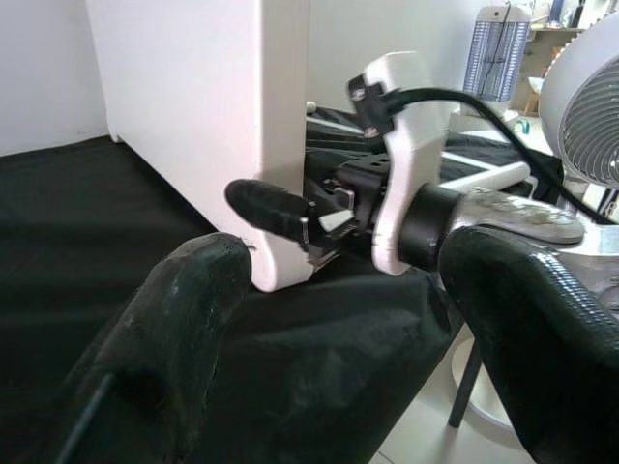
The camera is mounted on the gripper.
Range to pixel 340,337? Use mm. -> approx. 292mm
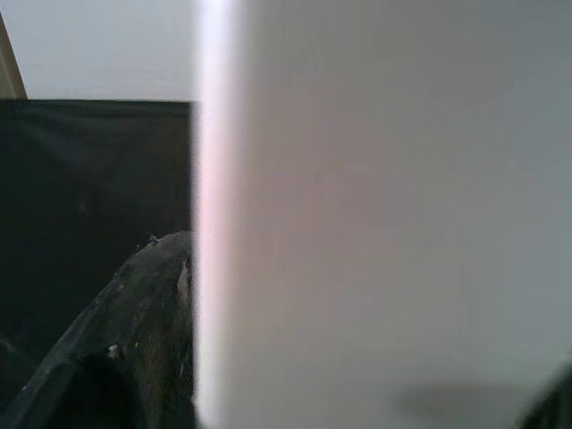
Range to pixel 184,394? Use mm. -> approx. 62mm
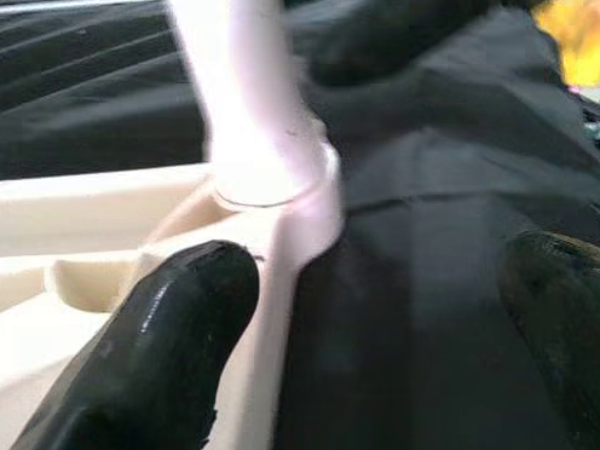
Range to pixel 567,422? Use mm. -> approx. 71mm
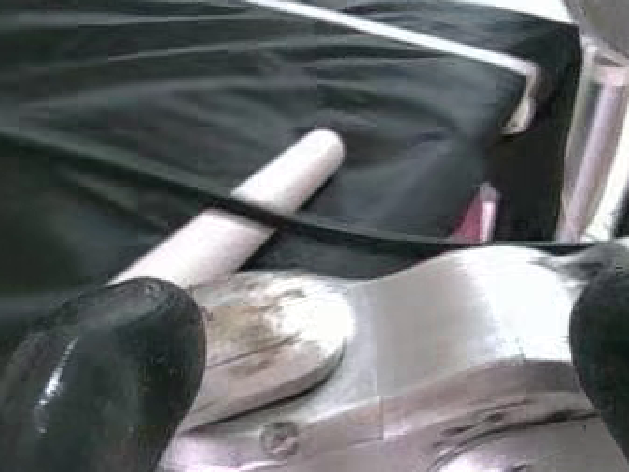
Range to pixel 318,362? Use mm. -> approx. 138mm
